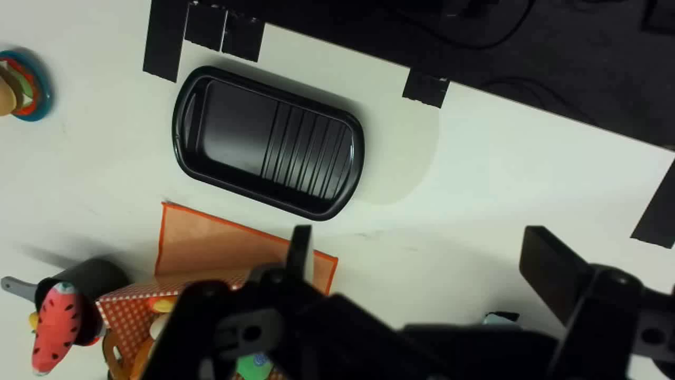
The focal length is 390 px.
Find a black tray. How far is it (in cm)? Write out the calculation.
Pixel: (268, 144)
Endpoints: (174, 113), (360, 176)
Size in pixels = √((360 - 174)² + (176 - 113)²) = 196 px
True size ≈ 25.6 cm
Distance = focal length × true size / size in pixels = 390 × 25.6 / 196 = 50.9 cm
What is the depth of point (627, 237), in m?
0.493
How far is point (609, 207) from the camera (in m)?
0.484
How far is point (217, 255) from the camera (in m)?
0.596
